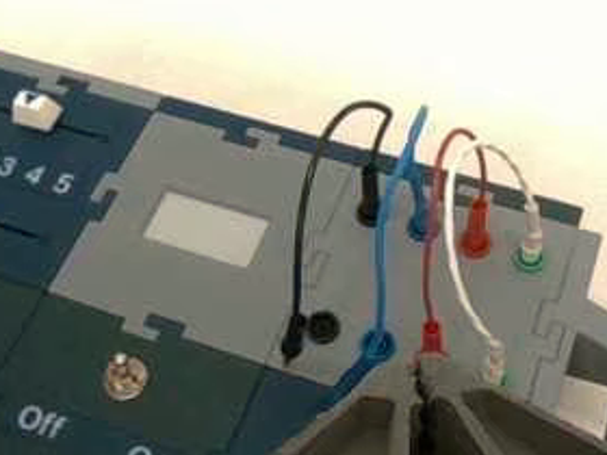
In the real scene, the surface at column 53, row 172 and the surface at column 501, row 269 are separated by 20.0 cm, point to point.
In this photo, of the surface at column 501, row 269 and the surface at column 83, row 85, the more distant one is the surface at column 83, row 85.
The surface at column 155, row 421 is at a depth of 34.9 cm.
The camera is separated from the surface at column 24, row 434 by 35.2 cm.
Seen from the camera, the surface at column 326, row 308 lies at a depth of 36.4 cm.
